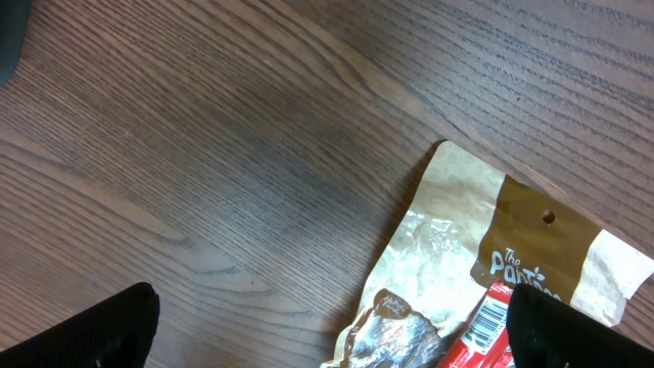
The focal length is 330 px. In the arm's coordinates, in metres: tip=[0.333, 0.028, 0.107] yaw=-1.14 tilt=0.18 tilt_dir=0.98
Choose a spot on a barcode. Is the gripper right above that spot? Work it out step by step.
Barcode: pixel (480, 331)
Where the gripper would land: (345, 185)
Gap right in the image ≈ 0.079 m
Gap up in the image ≈ -0.072 m
Image right, in the arm's axes = (cos(yaw), sin(yaw)) = (cos(-1.14), sin(-1.14)) = (0.418, -0.909)
Image up, in the arm's axes = (-sin(yaw), cos(yaw)) = (0.909, 0.418)
Move = gap right * image right + gap up * image up = 0.079 * (0.418, -0.909) + (-0.072) * (0.909, 0.418) = (-0.032, -0.102) m
New position = tip + move = (0.333, 0.028) + (-0.032, -0.102) = (0.301, -0.074) m
Length of the move = sqrt((-0.032)^2 + (-0.102)^2) = 0.107 m
Lined up (within 0.02 m)? 0.107 >= 0.02, so no
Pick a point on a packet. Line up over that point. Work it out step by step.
Packet: pixel (484, 231)
Where the gripper would land: (345, 185)
Gap right in the image ≈ 0.080 m
Gap up in the image ≈ -0.019 m
Image right, in the arm's axes = (cos(yaw), sin(yaw)) = (cos(-1.14), sin(-1.14)) = (0.418, -0.909)
Image up, in the arm's axes = (-sin(yaw), cos(yaw)) = (0.909, 0.418)
Move = gap right * image right + gap up * image up = 0.080 * (0.418, -0.909) + (-0.019) * (0.909, 0.418) = (0.016, -0.081) m
New position = tip + move = (0.333, 0.028) + (0.016, -0.081) = (0.349, -0.053) m
Length of the move = sqrt(0.016^2 + (-0.081)^2) = 0.083 m
Lined up before the move (within 0.02 m)? 0.083 >= 0.02, so no
